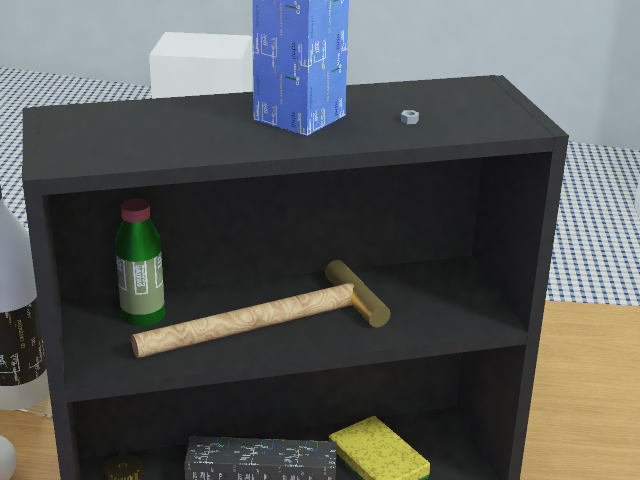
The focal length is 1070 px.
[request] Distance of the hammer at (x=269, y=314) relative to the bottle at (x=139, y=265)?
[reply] The distance of the bottle at (x=139, y=265) from the hammer at (x=269, y=314) is about 0.15 m.
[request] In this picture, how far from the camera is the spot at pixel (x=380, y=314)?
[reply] In camera coordinates, the spot at pixel (x=380, y=314) has a depth of 1.17 m.
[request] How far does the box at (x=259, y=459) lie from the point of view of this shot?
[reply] In camera coordinates, the box at (x=259, y=459) has a depth of 1.27 m.
